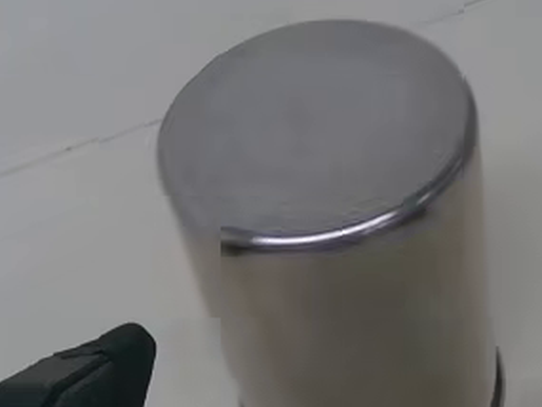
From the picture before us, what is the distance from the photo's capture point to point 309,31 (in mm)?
127

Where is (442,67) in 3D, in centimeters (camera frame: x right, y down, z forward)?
(2.6, -2.1, 11.6)

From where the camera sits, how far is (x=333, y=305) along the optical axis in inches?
4.21

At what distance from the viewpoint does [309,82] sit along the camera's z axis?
12.0 cm

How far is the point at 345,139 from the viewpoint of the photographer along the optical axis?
0.111 meters

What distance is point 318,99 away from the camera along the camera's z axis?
117 mm

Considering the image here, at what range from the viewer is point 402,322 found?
11.2cm

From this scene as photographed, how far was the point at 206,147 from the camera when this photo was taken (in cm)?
11.6

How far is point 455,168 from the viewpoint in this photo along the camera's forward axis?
104 millimetres

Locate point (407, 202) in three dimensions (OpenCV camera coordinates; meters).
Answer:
(0.018, 0.000, 0.101)

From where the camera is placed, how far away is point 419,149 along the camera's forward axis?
0.349ft

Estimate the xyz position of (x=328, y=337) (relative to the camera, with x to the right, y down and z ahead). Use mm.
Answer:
(9, 20, 112)
